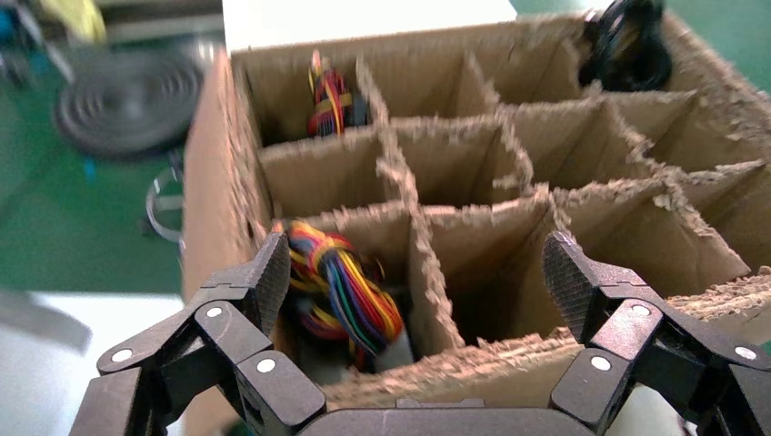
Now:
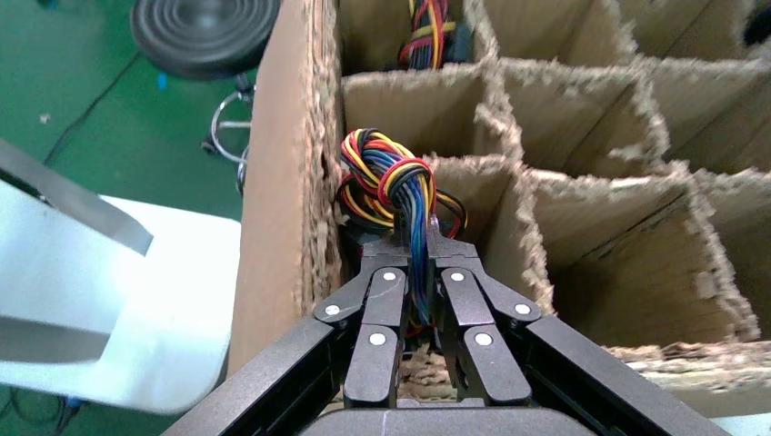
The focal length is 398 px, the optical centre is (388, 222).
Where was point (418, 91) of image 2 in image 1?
[326, 156]
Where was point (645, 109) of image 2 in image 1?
[511, 146]
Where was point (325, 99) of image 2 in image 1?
[245, 173]
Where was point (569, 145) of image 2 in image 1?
[466, 181]
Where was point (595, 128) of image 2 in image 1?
[482, 165]
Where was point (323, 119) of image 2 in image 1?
[244, 191]
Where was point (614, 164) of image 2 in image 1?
[499, 192]
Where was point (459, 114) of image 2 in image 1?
[366, 169]
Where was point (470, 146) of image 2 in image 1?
[381, 194]
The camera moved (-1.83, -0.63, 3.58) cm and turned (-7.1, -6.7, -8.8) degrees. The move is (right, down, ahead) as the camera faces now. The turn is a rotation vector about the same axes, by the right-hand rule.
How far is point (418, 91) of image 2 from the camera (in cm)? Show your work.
In image 1: (326, 156)
Lens distortion: small
Corrected for the turn = (326, 156) rotated by (7.1, 6.7, 8.8) degrees = (387, 100)
Parallax in x = 387 - 418 = -31 px
Pixels from centre = 387 - 388 = -1 px
Depth = (focal length · move right - pixels from centre · move ahead) / parallax = (398 · (-1.83) - (-1) · 3.58) / (-31) = (-728.34 - (-3.58)) / (-31) = -724.76 / (-31) = 23.4 cm
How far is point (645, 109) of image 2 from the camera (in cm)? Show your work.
In image 1: (511, 146)
Lens distortion: small
Corrected for the turn = (511, 146) rotated by (7.1, 6.7, 8.8) degrees = (584, 114)
Parallax in x = 584 - 645 = -61 px
Pixels from centre = 584 - 388 = 196 px
Depth = (focal length · move right - pixels from centre · move ahead) / parallax = (398 · (-1.83) - 196 · 3.58) / (-61) = (-728.34 - 701.68) / (-61) = -1430.02 / (-61) = 23.4 cm
